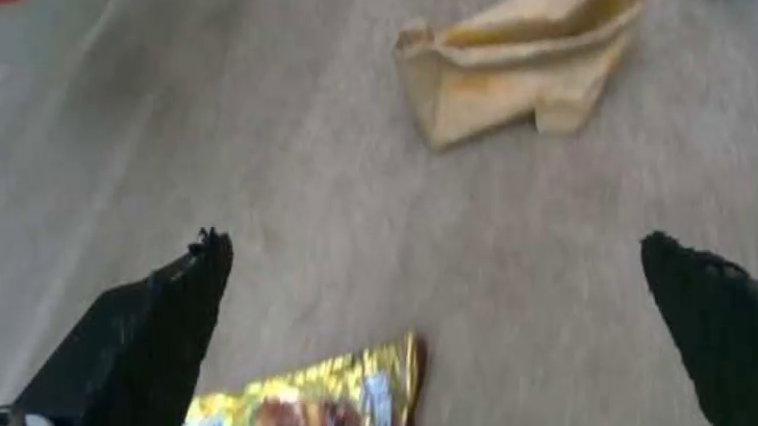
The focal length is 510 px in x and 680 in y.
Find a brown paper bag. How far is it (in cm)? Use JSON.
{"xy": [544, 50], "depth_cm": 38.4}
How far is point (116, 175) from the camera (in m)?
0.538
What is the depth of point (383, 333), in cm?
38.6
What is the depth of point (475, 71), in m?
0.405
